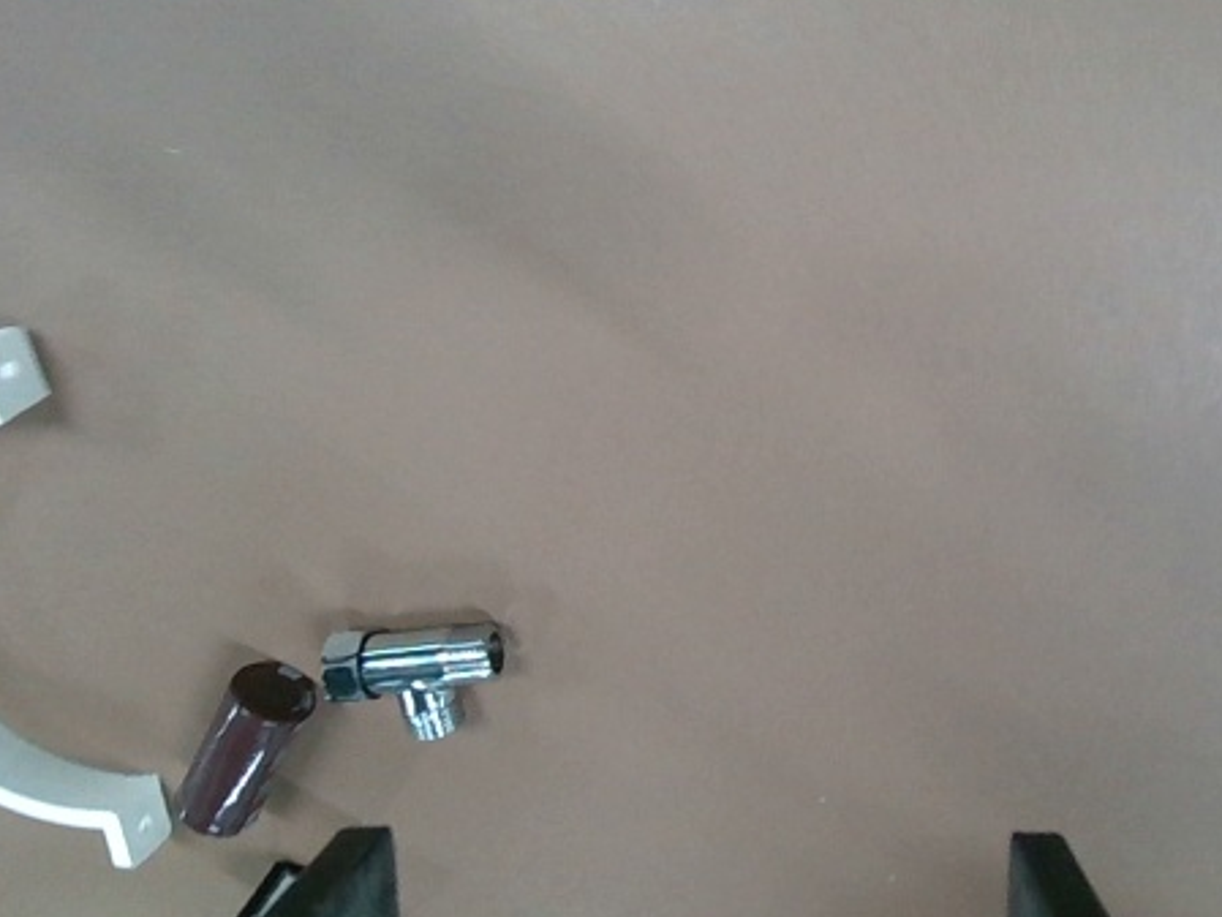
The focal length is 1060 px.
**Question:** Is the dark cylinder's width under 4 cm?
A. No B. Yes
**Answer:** B. Yes

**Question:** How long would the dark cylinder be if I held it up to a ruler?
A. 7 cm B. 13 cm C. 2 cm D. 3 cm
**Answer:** A. 7 cm

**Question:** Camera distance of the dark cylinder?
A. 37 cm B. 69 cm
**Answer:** A. 37 cm

